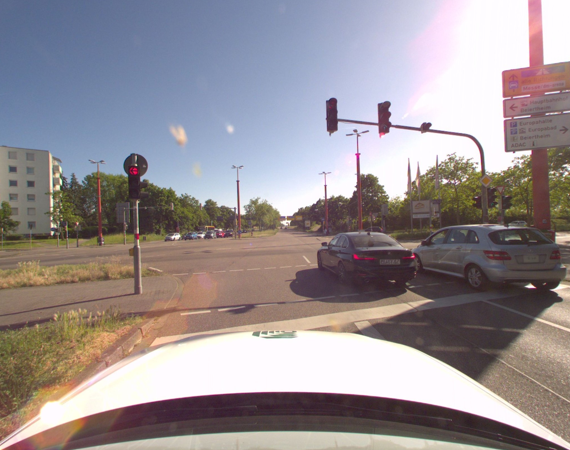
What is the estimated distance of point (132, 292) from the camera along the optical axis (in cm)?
664

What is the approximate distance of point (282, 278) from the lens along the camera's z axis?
28.0ft

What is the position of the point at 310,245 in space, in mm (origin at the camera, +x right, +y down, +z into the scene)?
(2134, 1836, 23899)

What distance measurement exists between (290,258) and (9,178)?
67.0 metres

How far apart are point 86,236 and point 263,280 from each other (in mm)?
62188

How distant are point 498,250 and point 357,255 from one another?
3017 mm

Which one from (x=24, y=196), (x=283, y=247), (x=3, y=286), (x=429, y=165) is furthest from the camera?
(x=24, y=196)

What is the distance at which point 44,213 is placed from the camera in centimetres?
4590

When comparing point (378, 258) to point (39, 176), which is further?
point (39, 176)

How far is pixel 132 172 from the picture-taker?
6.43 meters

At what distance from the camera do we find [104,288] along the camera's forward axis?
7.23 metres

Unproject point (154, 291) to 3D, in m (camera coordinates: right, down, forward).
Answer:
(-3.40, 1.71, 6.86)

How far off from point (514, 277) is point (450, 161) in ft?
122

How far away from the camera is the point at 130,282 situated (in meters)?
8.19

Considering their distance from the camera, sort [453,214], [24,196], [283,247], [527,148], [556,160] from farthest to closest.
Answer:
[453,214], [24,196], [556,160], [283,247], [527,148]

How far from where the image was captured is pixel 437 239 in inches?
348

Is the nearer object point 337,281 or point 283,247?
point 337,281

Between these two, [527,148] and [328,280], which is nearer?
[328,280]

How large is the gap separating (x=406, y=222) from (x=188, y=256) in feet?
204

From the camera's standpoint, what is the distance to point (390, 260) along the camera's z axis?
659 cm

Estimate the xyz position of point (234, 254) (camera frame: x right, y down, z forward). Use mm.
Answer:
(-3216, 1841, 17037)

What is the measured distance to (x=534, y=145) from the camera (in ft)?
32.9

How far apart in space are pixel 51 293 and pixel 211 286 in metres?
4.20
